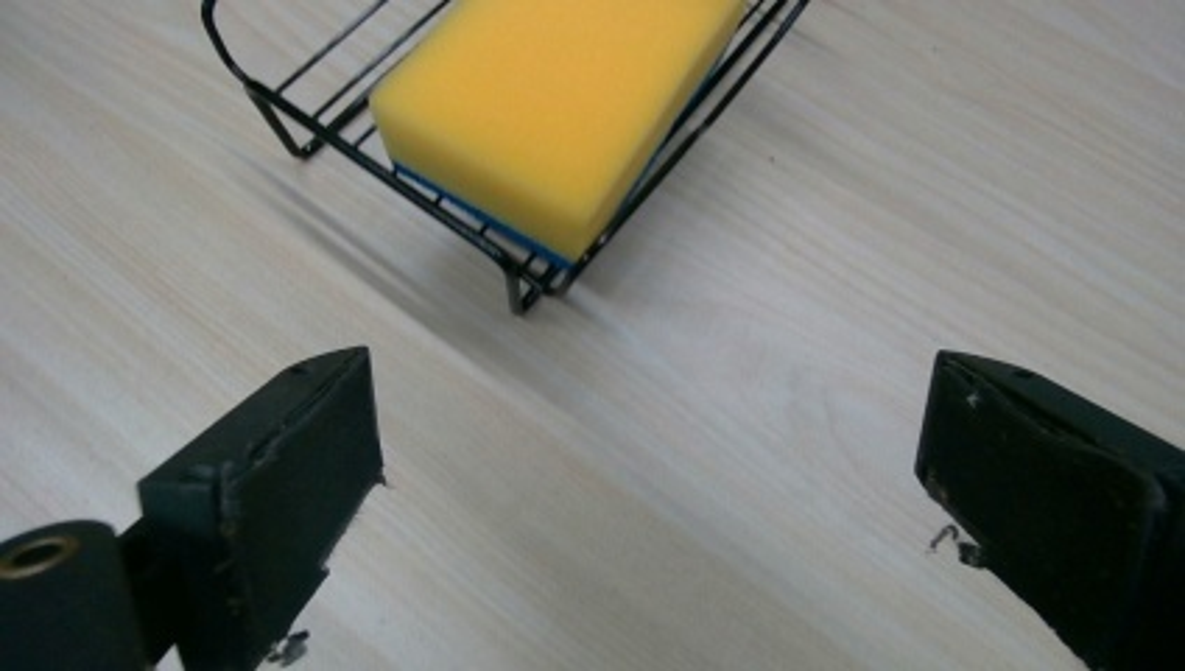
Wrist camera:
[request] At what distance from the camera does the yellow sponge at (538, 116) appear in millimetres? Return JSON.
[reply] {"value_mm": 164}
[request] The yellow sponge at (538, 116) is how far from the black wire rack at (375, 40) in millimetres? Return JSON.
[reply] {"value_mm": 136}
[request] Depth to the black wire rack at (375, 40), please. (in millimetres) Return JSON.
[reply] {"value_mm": 256}
